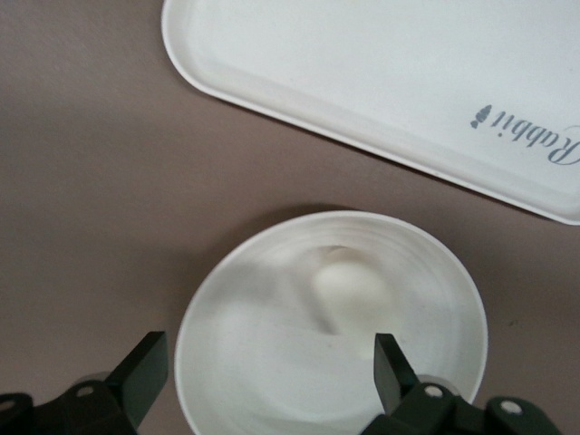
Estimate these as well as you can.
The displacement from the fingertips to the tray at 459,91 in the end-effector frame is 11 cm to the right, 14 cm up and 5 cm forward.
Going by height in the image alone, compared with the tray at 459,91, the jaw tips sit lower.
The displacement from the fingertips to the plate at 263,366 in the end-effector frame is 1 cm to the left, 4 cm down and 7 cm forward.
